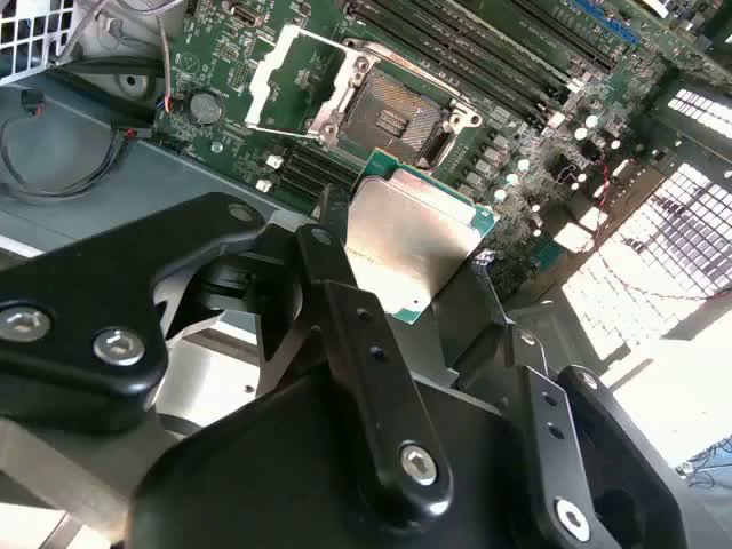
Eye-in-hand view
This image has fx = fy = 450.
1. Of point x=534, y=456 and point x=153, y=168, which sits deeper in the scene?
point x=153, y=168
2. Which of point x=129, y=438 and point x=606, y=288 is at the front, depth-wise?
point x=129, y=438
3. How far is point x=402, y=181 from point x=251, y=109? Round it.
14 centimetres
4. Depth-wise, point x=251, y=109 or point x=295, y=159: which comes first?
point x=251, y=109
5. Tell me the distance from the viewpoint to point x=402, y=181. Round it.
14 centimetres
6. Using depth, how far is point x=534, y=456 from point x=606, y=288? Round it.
26 centimetres
